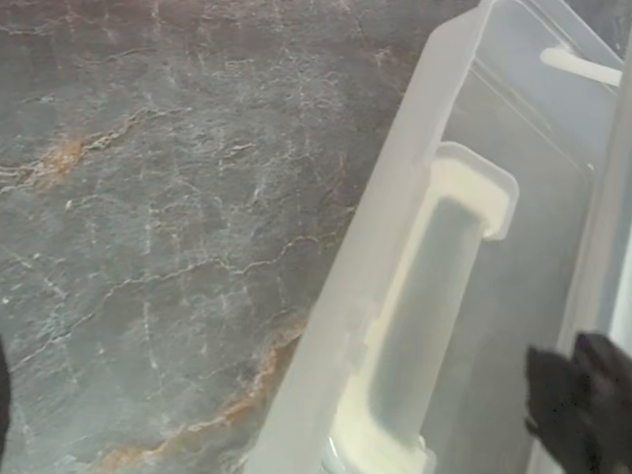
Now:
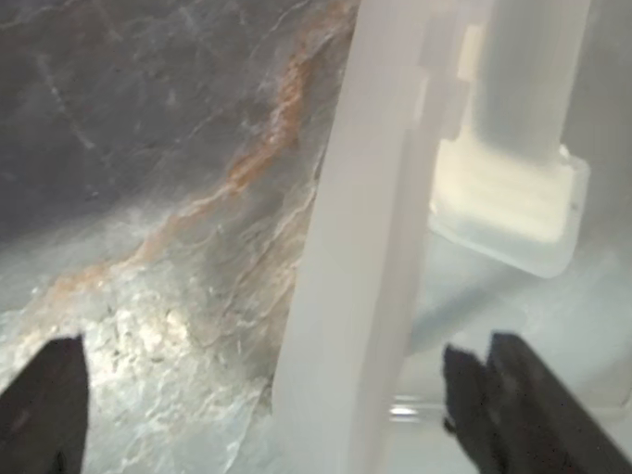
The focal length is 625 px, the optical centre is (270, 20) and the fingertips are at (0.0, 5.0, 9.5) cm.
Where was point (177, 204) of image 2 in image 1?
[190, 421]
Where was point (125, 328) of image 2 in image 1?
out of view
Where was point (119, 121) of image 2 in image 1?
[173, 355]
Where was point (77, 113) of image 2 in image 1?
[153, 343]
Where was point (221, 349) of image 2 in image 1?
out of view
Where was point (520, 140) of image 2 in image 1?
[394, 422]
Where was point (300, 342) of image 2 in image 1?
out of view
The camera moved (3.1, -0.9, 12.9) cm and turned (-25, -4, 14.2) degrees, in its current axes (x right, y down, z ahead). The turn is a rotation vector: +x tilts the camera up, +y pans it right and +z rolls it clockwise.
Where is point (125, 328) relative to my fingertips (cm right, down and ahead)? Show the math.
Same point in image 1: out of view, so can't triangulate
Estimated depth: about 13.9 cm
Right of the camera: about -3.2 cm
Down from the camera: about 6.4 cm
Offset = (right, down, depth) - fingertips = (-3.2, 6.4, 13.9) - (0.0, 5.0, 9.5) = (-3.2, 1.4, 4.4) cm
Between the fingers? no
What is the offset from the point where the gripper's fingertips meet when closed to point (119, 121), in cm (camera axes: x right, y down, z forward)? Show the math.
Same point in image 1: (173, 355)
Lens distortion: small
Corrected for the turn = (173, 355) rotated by (25, 4, -14.2) degrees = (269, 63)
Disparity in x = 269 - 119 = 150 px
Pixels from centre = 269 - 270 = -1 px
Depth = (focal length * move right - pixels from centre * move ahead) / disparity = (625 * 3.1 - (-1) * 12.9) / 150 = (1937.5 - (-12.9)) / 150 = 1950.4 / 150 = 13.0 cm
Right of the camera = (x - centre x) * depth / focal length = (119 - 270) * 13.0 / 625 = -3.1 cm
Down from the camera = (y - centre y) * depth / focal length = (121 - 20) * 13.0 / 625 = 2.1 cm
Offset = (right, down, depth) - fingertips = (-3.1, 2.1, 13.0) - (0.0, 5.0, 9.5) = (-3.1, -2.9, 3.5) cm
Between the fingers? no
